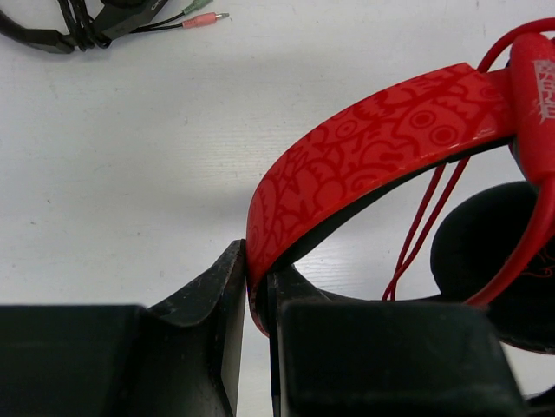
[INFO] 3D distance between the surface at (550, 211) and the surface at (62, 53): 36.9 cm.
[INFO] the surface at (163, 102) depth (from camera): 32.8 cm.
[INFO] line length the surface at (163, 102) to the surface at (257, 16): 12.8 cm.
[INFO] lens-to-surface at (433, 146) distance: 7.8 cm.
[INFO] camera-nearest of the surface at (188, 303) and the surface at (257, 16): The surface at (188, 303).
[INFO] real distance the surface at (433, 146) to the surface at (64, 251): 34.0 cm.
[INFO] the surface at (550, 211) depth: 6.9 cm.
